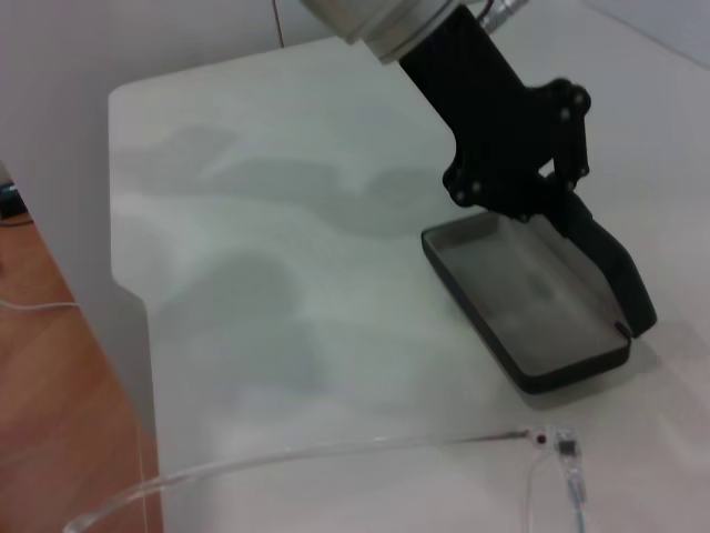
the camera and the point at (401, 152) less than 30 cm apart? Nope.
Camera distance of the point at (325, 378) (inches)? 17.2 in.
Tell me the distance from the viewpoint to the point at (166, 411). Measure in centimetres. 42.6 cm.
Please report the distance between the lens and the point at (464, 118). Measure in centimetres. 38.2 cm.
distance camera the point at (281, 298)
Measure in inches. 19.6 in.
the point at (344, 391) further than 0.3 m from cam Yep.
